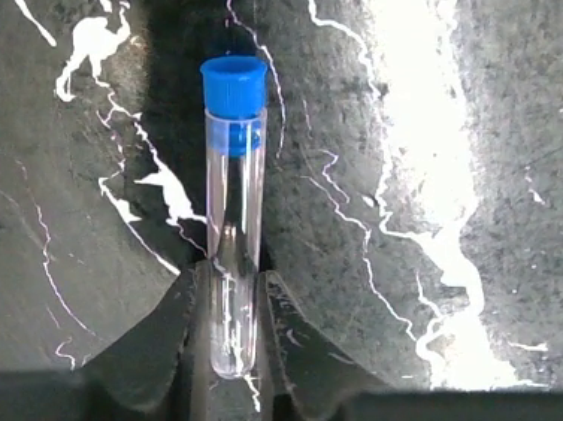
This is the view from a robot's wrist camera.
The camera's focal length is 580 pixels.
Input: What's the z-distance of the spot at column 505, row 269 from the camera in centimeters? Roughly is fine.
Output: 16cm
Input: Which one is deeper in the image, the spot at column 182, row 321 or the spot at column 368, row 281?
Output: The spot at column 368, row 281
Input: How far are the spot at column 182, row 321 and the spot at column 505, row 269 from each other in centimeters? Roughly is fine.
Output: 9cm
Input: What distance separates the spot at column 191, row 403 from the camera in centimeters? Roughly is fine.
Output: 7cm
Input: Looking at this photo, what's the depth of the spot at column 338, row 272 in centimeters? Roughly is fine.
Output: 15cm
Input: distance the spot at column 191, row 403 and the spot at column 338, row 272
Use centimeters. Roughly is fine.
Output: 8cm
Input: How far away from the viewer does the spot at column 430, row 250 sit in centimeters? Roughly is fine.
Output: 15cm
